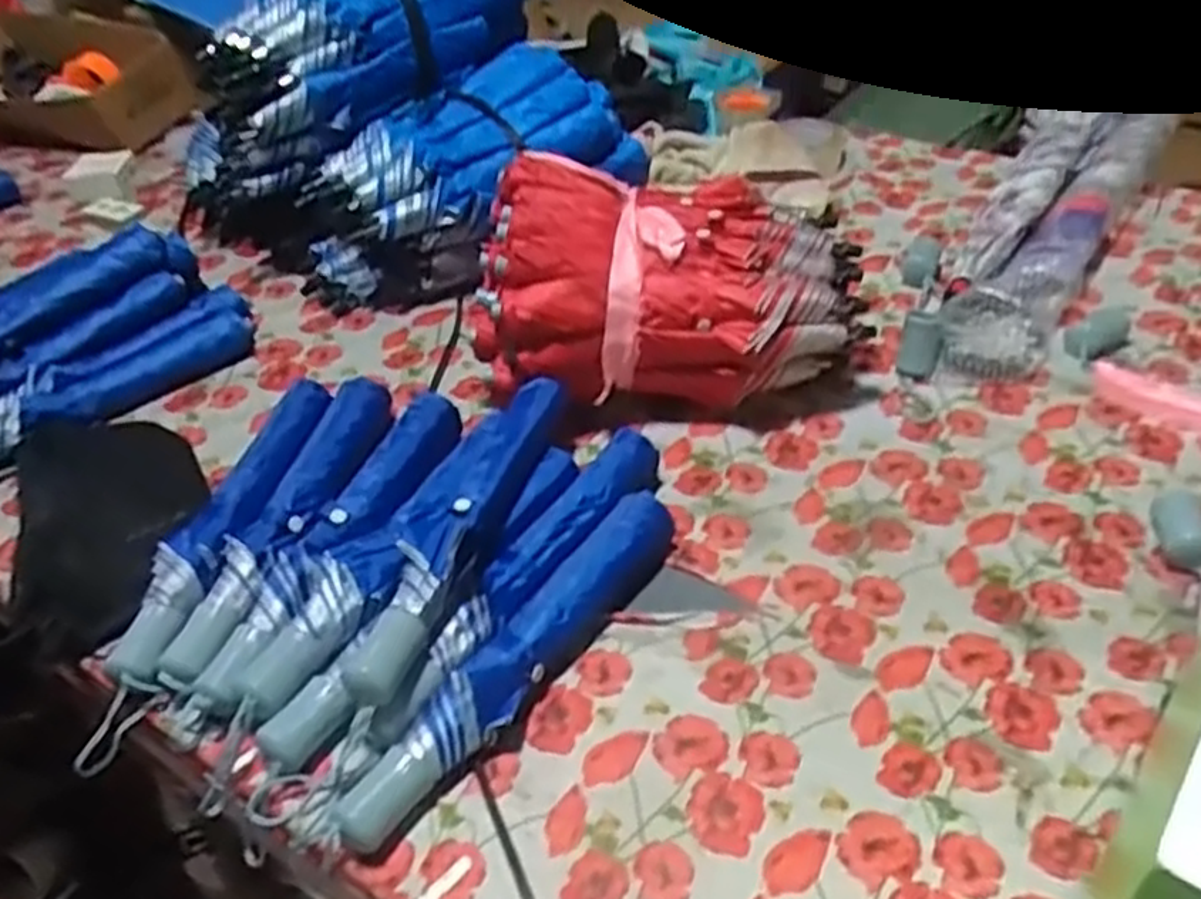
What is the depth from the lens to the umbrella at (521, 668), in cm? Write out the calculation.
Edges: (665, 510), (340, 840)
True size across the line of sight ~ 33.8 cm
Size in pixels = sqrt((665 - 340)**2 + (840 - 510)**2) = 463 px
Focal length ~ 930 px
Depth = focal length * true size / size in pixels = 930 * 33.8 / 463 = 67.9 cm
